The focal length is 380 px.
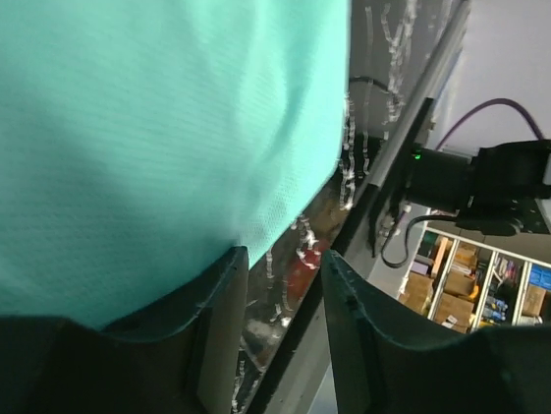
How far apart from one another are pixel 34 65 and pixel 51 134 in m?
0.014

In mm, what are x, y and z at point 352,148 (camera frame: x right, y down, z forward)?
(54, -40, 266)

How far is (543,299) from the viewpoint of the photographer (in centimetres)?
329.1

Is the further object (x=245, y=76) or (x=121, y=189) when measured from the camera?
(x=245, y=76)

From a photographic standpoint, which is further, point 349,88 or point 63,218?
point 349,88

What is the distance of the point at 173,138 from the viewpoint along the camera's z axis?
11.4 centimetres

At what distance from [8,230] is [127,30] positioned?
5.2 cm

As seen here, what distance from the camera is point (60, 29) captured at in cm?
7.9

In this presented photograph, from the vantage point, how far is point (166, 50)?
0.103 m

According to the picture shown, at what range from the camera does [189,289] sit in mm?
101

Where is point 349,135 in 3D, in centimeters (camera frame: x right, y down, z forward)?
(4.9, -4.8, 25.3)

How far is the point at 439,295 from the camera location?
3569 millimetres

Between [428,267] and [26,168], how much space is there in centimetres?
403.7

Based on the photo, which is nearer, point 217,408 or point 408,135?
point 217,408

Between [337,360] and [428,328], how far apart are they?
0.133ft

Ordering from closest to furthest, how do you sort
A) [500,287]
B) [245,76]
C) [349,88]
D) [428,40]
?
[245,76] < [349,88] < [428,40] < [500,287]

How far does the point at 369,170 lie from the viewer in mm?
330

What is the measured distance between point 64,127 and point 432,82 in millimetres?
467

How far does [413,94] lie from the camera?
402mm

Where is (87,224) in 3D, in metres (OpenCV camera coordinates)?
(-0.047, 0.004, 0.097)

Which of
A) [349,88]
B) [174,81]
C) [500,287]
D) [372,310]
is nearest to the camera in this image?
[372,310]

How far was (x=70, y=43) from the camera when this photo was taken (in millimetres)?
82

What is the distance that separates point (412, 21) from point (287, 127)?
217 millimetres
